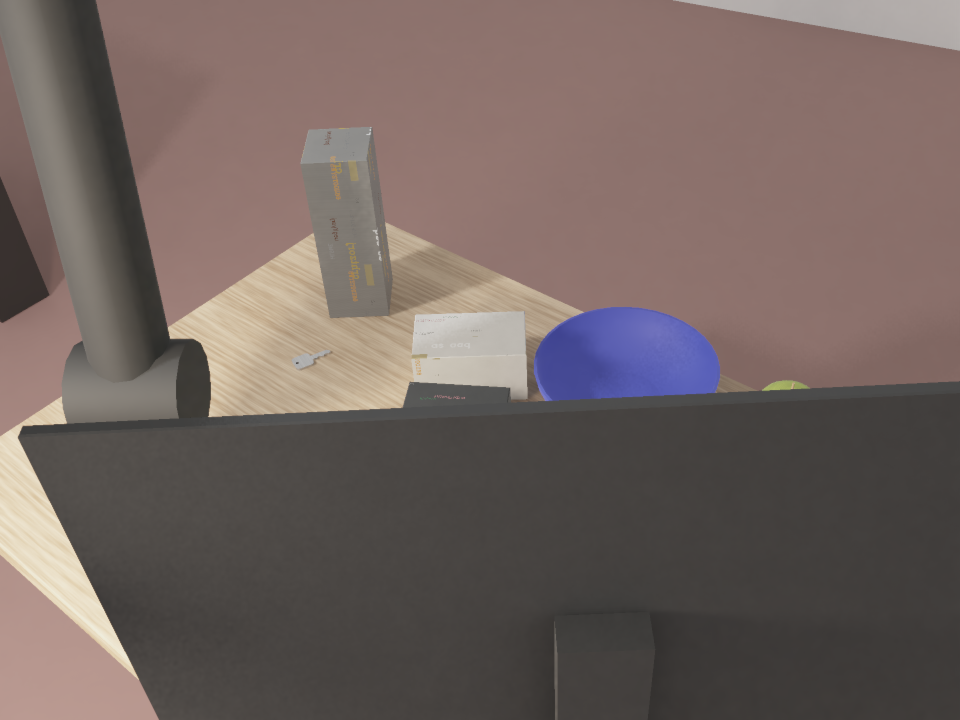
Measured from the camera, the closer of the point at (617, 205) and the bowl at (624, 356) is the bowl at (624, 356).
The box at (348, 220) has a depth from the camera of 116.7 cm.
The point at (896, 373) has a depth from the camera of 205.8 cm.
Looking through the camera, the key at (307, 360) is about 120.2 cm away.
The point at (737, 453) and the bowl at (624, 356) are 65.8 cm apart.
Relative to the point at (369, 450), the point at (382, 294) is further back by 72.9 cm.
From the camera's viewpoint, the closer of the point at (737, 453) and the point at (801, 647) is the point at (737, 453).
